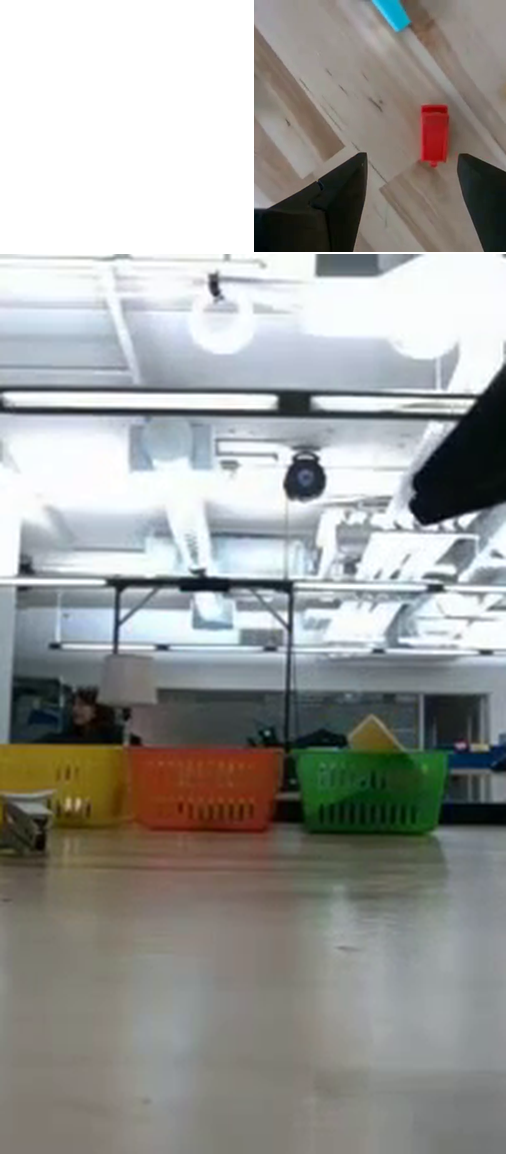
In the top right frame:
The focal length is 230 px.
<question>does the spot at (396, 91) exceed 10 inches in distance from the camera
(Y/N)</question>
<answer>N.</answer>
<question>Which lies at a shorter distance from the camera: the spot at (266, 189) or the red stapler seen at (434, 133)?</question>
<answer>red stapler seen at (434, 133)</answer>
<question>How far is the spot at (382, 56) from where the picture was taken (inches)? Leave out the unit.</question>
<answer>6.5</answer>
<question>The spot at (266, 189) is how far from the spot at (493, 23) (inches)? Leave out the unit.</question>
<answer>8.4</answer>
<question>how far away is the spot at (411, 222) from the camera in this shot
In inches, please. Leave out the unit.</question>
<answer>6.7</answer>
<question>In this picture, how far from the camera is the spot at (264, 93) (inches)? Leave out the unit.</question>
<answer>7.2</answer>
